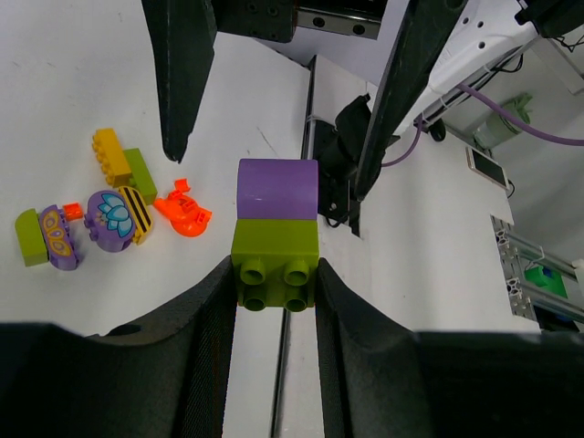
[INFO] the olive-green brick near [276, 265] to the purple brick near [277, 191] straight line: 2.9 centimetres
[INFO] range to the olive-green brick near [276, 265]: 12.8 centimetres
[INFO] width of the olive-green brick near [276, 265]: 3.0 centimetres
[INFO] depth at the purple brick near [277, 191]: 13.8 centimetres
